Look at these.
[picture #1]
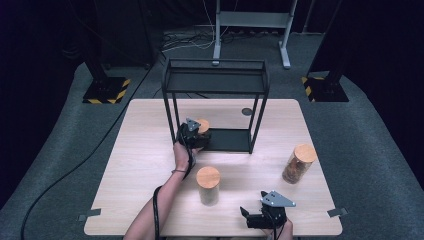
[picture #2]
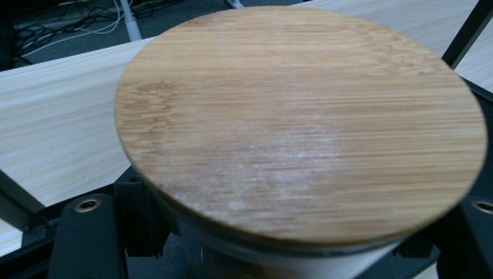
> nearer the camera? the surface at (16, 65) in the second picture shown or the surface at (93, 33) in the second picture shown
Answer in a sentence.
The closer one is the surface at (16, 65) in the second picture shown.
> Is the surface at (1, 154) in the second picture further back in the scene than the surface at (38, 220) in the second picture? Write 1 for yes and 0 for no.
1
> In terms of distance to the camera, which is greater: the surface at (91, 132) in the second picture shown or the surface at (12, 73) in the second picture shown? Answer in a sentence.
The surface at (12, 73) in the second picture shown is the more distant one.
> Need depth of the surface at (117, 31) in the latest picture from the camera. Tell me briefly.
About 63.3 in.
